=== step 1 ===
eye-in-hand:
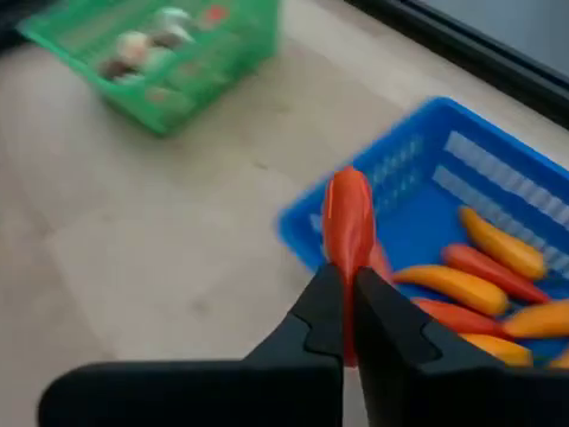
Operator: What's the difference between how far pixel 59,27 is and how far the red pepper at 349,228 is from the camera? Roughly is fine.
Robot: 0.17 m
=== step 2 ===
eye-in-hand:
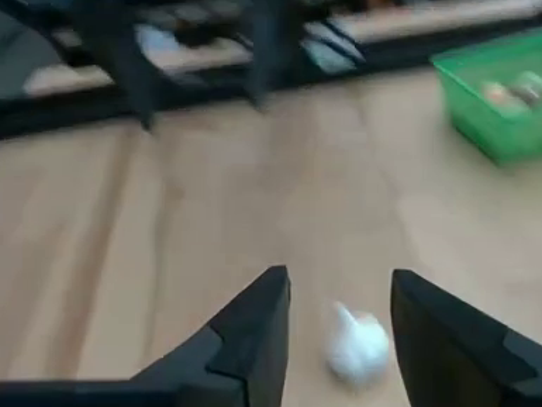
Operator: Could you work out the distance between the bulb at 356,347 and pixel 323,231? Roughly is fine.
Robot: 0.12 m
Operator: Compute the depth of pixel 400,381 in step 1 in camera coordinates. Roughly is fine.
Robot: 0.06 m
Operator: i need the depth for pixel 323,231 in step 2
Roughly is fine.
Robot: 0.36 m
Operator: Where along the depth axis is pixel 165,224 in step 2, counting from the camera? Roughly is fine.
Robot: 0.39 m
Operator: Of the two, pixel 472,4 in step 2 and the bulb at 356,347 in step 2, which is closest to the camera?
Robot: the bulb at 356,347 in step 2
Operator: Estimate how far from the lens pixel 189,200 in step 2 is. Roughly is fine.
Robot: 0.41 m
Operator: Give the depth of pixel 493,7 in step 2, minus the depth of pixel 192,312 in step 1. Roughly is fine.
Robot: 0.39 m
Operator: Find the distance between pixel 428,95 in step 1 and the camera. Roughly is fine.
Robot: 0.27 m
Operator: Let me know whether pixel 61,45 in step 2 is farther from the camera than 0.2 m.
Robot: yep
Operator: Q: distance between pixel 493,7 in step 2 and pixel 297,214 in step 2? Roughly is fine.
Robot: 0.46 m
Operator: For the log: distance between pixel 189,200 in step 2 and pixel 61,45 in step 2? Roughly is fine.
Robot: 0.16 m
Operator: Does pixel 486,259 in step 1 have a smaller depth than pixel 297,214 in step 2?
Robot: yep
